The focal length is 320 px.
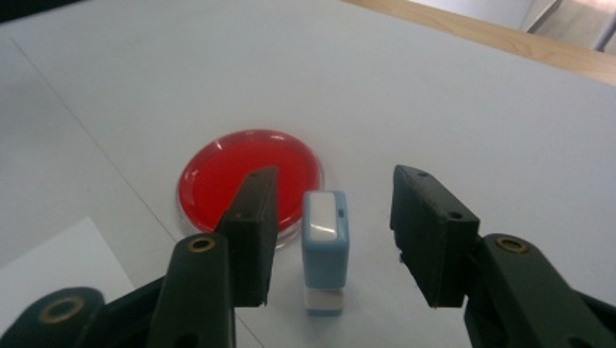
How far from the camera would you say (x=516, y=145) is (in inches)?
7.77

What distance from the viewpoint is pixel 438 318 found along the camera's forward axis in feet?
0.43

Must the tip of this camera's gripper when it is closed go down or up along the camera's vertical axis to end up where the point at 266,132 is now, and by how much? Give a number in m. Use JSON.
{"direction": "up", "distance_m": 0.031}

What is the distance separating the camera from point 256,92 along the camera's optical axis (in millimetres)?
249

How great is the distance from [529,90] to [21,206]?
0.35 m

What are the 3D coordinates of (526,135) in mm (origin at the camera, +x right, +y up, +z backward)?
(142, 25, -203)

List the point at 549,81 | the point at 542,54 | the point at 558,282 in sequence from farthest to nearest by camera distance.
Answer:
1. the point at 542,54
2. the point at 549,81
3. the point at 558,282

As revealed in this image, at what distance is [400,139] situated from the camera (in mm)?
206

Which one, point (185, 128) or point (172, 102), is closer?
point (185, 128)

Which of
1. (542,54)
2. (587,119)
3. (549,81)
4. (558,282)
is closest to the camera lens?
(558,282)

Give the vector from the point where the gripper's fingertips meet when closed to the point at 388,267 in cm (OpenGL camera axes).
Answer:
(2.9, -3.8, -3.6)

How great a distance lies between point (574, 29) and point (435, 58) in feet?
6.04

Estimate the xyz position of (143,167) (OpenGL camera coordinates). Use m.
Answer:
(-0.104, 0.004, -0.200)

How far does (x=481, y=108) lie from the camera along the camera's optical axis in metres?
0.22

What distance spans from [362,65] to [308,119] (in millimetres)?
83

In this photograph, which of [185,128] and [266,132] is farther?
[185,128]

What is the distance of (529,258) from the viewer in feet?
0.20

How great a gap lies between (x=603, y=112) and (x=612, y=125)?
0.046 feet

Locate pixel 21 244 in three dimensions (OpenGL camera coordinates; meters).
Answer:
(-0.151, -0.038, -0.166)

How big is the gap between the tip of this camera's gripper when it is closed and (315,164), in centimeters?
6.1

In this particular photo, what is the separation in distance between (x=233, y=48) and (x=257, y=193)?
25.4 centimetres

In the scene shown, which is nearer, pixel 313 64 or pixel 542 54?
pixel 313 64

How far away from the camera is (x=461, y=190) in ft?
0.58

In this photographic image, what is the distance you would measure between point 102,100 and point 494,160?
11.35 inches

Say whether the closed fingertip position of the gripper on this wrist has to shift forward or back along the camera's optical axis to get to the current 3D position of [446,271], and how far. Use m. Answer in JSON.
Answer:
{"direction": "back", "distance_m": 0.040}

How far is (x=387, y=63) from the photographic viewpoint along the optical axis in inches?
10.61

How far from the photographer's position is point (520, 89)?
237mm
